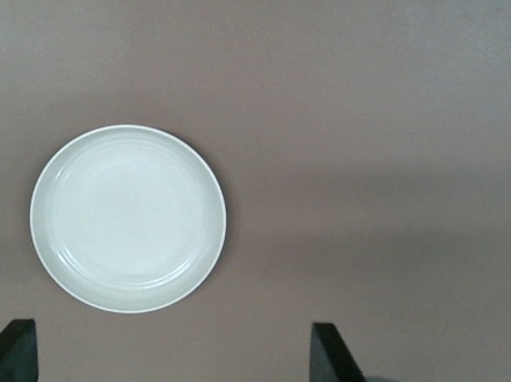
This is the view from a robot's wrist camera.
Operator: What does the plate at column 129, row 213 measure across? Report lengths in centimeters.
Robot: 19.7
